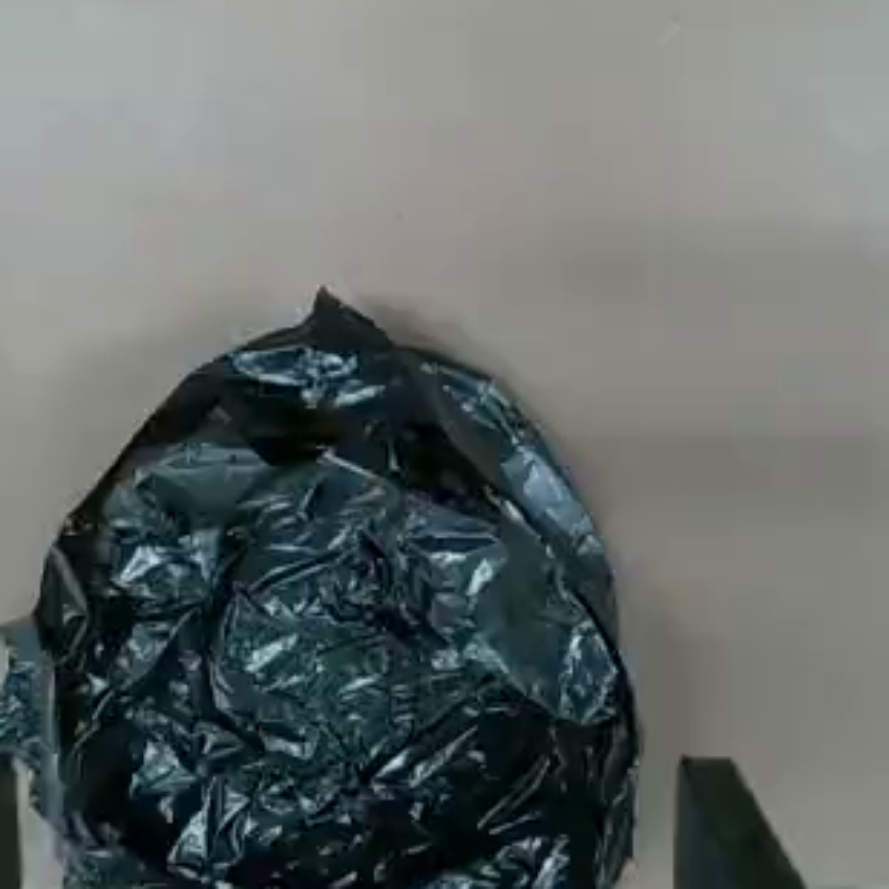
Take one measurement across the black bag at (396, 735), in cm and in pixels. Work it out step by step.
Actual size ≈ 31.1 cm
Edge pixels: (50, 555), (629, 857)
Apparent size = √((629 − 50)² + (857 − 555)²) = 653 px
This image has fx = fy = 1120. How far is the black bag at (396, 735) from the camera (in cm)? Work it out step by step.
Depth = focal length × actual size / apparent size = 1120 × 31.1 / 653 = 53.3 cm
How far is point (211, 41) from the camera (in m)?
0.526
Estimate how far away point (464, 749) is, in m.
0.601
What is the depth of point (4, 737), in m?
0.595
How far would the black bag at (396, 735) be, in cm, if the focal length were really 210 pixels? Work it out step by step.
Depth = focal length × actual size / apparent size = 210 × 31.1 / 653 = 10.0 cm
